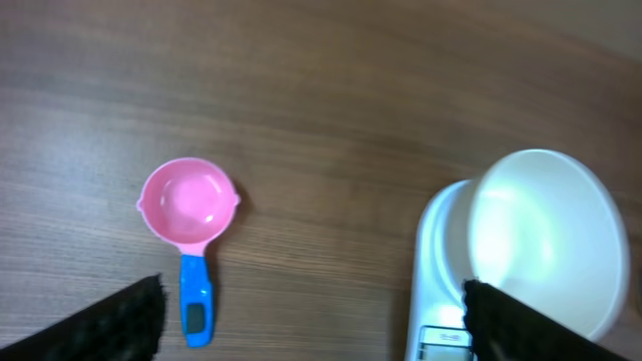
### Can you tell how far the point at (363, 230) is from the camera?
~0.341 meters

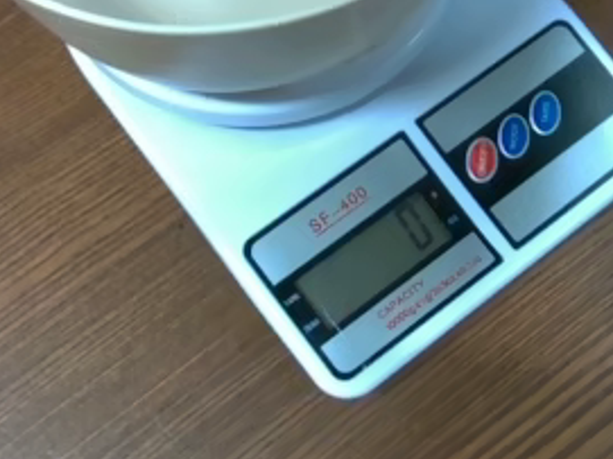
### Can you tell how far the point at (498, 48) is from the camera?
~0.258 meters

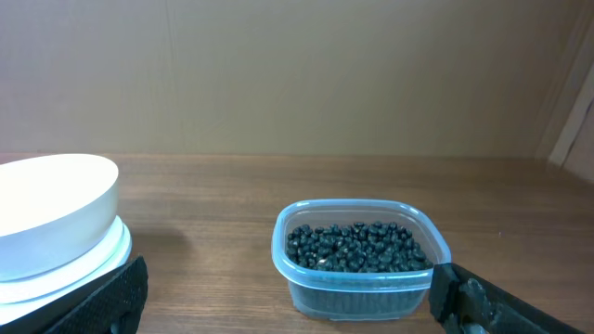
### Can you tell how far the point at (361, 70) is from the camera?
~0.568 meters

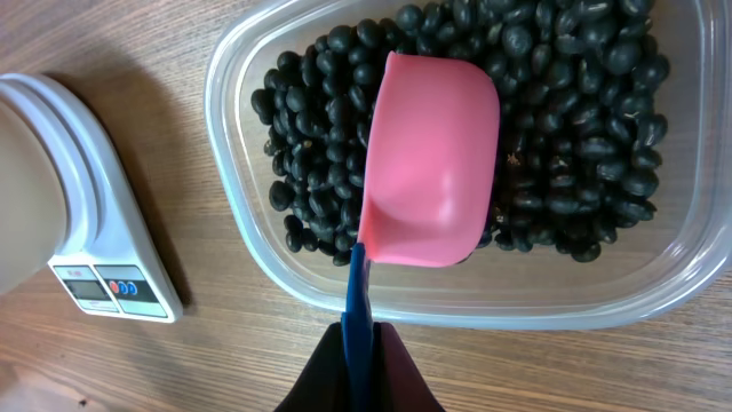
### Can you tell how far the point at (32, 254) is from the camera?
~0.250 meters

